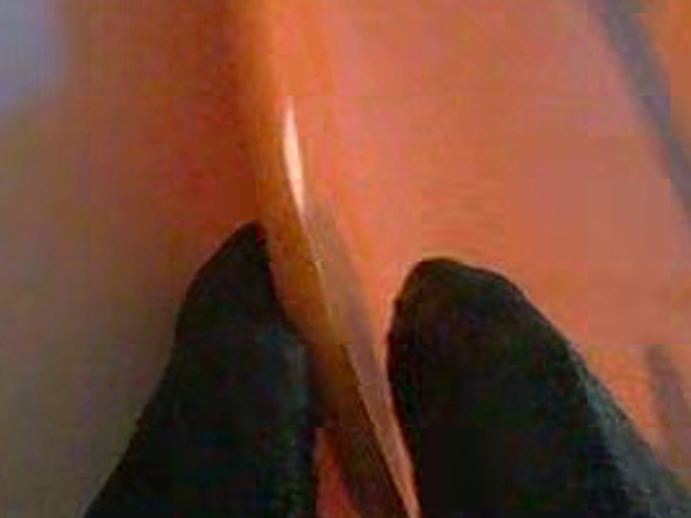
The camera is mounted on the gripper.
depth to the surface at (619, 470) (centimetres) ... 7.0
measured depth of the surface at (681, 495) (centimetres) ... 7.3
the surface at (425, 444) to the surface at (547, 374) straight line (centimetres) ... 1.1
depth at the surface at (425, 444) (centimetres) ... 8.1
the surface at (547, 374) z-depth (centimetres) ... 7.8
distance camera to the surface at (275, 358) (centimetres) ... 7.9
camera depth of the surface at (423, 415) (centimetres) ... 8.2
